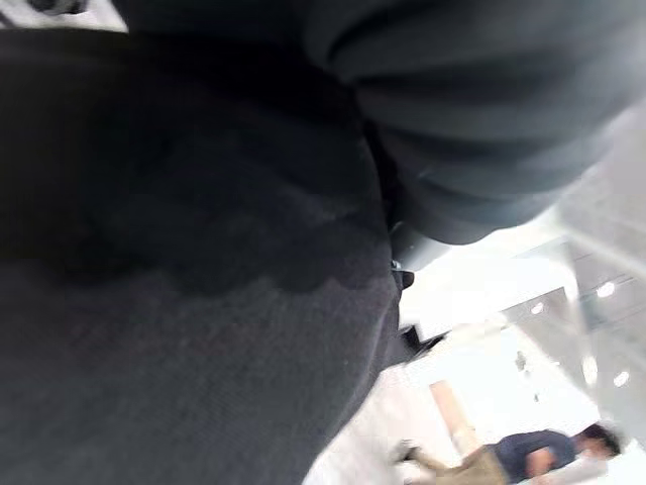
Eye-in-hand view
(1) what depth is the surface at column 461, row 128 at
A rough figure will do.
Solution: The estimated depth of the surface at column 461, row 128 from the camera is 7 cm.
(2) Can you tell how far the surface at column 528, row 203 is from the camera? A rough figure will do.
Solution: In this image, the depth of the surface at column 528, row 203 is roughly 9 cm.
(3) The surface at column 119, row 400 is how far from the camera? A rough figure will do.
Solution: In this image, the depth of the surface at column 119, row 400 is roughly 8 cm.
(4) what is distance of the surface at column 514, row 203 to the camera
A rough figure will do.
Solution: The surface at column 514, row 203 is at a depth of 9 cm.
